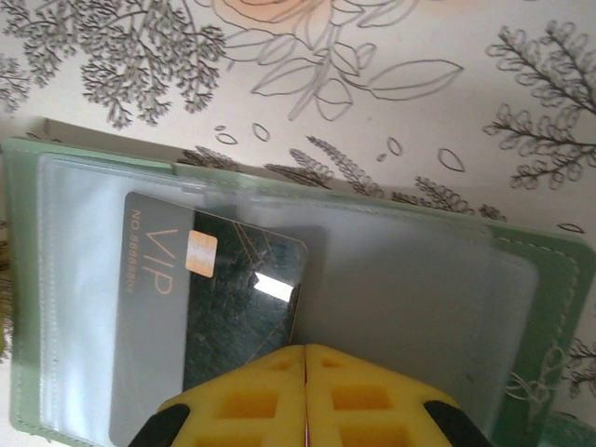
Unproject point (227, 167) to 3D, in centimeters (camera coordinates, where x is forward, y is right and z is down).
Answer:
(10.0, -2.0, -1.5)

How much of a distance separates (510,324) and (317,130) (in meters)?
0.065

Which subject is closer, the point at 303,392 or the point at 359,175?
the point at 303,392

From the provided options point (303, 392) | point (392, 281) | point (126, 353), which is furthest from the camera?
point (126, 353)

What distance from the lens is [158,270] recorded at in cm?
10.5

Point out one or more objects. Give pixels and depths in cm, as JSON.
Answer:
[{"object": "opened card holder", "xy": [549, 279], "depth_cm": 8.0}, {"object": "credit card", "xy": [223, 308], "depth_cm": 9.9}]

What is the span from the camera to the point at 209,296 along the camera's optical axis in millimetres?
100

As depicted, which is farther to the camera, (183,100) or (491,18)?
(183,100)

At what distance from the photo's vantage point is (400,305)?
89 millimetres

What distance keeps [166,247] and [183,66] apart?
0.051 metres

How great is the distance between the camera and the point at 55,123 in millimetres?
116

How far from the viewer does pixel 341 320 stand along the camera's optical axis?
94 mm

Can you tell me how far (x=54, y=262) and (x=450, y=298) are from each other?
120 millimetres

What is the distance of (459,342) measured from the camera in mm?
87

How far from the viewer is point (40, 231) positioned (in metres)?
0.117

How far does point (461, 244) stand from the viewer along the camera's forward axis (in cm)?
8.4

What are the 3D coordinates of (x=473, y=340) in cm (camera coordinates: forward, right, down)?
(8.6, 4.1, 2.8)

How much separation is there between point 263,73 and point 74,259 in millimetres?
83
